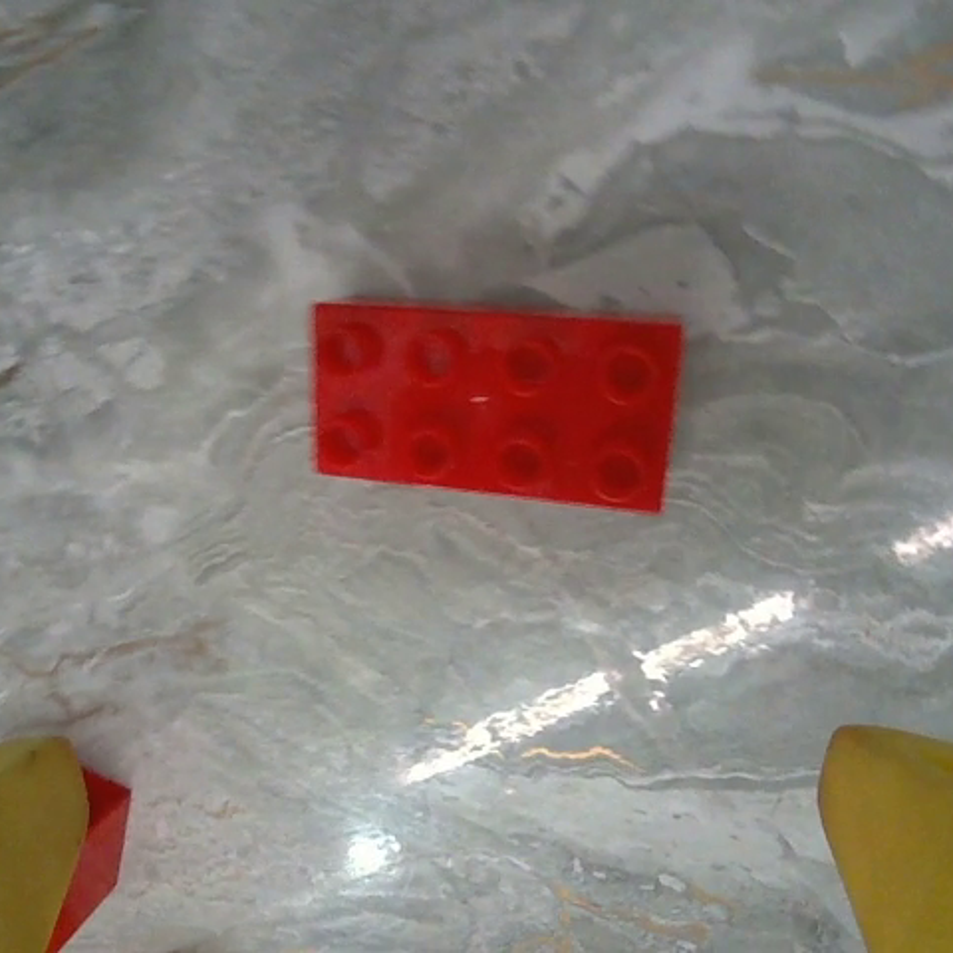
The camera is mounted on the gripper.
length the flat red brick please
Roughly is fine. 6 centimetres
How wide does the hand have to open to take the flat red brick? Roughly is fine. 3 centimetres
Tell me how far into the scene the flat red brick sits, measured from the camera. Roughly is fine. 13 centimetres
